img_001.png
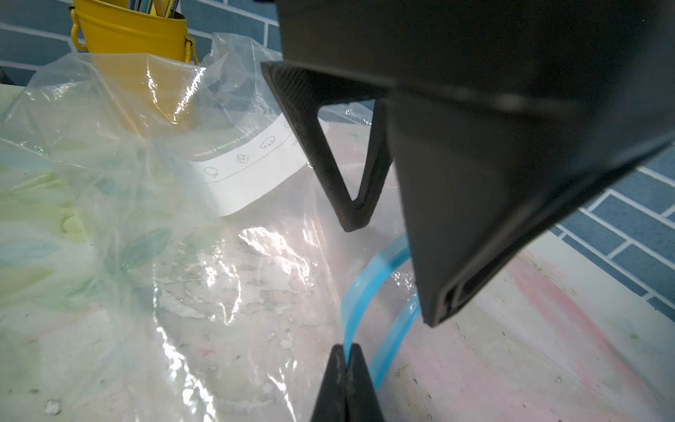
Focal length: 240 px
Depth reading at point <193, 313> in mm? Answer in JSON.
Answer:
{"answer_mm": 158}
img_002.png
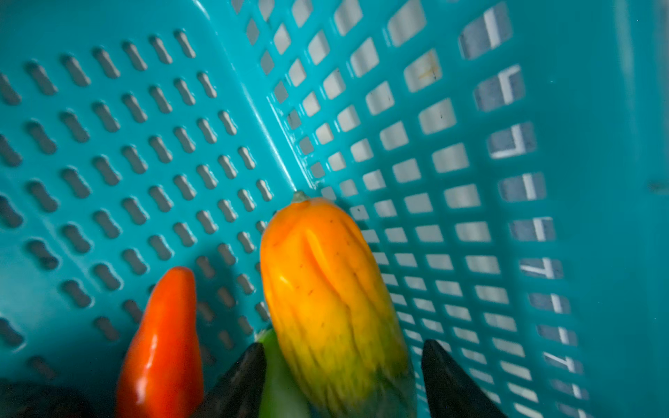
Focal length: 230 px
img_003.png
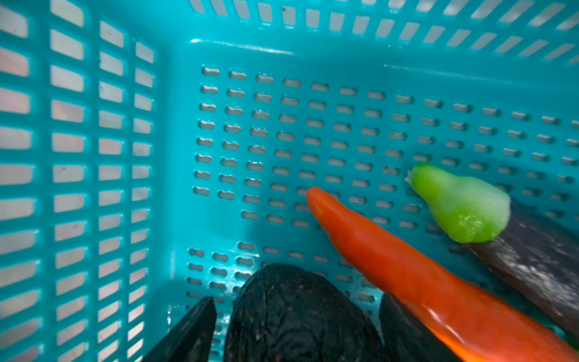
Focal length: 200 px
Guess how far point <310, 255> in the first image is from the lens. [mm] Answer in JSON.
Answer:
{"answer_mm": 222}
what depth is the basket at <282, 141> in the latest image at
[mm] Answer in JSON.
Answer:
{"answer_mm": 116}
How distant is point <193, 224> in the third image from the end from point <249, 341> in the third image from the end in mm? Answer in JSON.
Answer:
{"answer_mm": 114}
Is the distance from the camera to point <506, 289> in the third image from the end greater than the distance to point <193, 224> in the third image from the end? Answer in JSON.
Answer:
{"answer": true}
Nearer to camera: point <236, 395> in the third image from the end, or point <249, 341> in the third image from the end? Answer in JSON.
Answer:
{"answer": "point <236, 395> in the third image from the end"}
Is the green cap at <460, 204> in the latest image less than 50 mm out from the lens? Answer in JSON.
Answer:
{"answer": false}
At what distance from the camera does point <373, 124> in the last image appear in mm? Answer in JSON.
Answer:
{"answer_mm": 112}
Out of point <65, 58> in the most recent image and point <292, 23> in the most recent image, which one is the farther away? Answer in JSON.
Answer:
{"answer": "point <292, 23> in the most recent image"}
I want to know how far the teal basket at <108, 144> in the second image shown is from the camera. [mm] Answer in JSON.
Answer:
{"answer_mm": 96}
